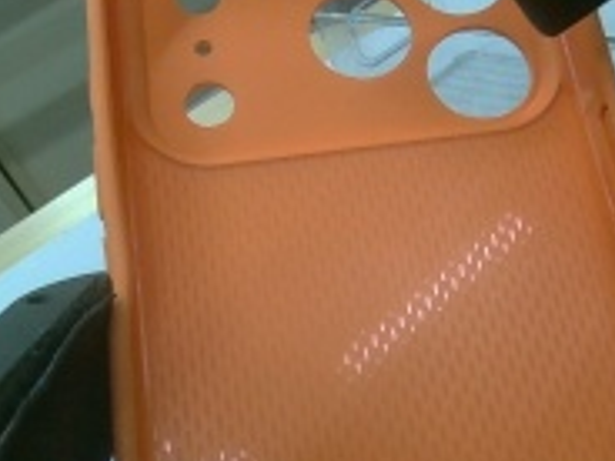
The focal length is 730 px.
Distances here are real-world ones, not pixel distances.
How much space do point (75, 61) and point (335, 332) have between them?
1.54 meters

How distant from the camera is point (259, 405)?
9.0 centimetres

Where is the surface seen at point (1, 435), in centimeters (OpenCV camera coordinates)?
(-2.7, 1.8, 6.4)

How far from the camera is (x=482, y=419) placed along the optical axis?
89mm

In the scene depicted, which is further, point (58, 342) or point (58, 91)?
point (58, 91)

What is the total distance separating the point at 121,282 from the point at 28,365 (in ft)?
0.06

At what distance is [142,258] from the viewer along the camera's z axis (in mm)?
96

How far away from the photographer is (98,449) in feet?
0.27

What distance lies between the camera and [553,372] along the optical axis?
91 mm

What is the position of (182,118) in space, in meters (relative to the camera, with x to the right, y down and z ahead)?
(-0.018, -0.016, 0.104)

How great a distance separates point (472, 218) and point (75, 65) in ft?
5.04

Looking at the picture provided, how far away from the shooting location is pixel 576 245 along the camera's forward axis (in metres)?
0.10

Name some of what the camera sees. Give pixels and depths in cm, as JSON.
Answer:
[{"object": "case", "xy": [389, 355], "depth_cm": 9.3}]

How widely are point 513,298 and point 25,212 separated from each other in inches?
61.58

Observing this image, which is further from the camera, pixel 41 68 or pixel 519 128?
pixel 41 68

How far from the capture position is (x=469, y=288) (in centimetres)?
9.6

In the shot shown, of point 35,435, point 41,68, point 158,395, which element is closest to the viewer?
point 35,435

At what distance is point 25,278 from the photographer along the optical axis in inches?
15.80
